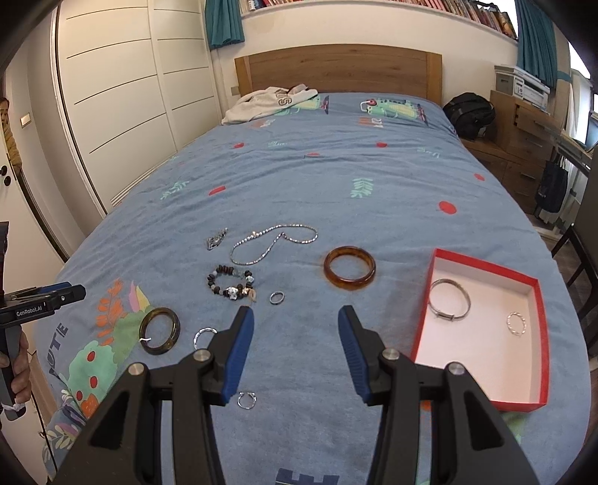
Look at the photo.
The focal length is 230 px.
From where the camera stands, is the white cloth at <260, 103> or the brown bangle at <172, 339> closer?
The brown bangle
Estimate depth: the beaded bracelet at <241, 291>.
12.5 inches
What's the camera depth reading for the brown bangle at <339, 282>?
11.9 inches
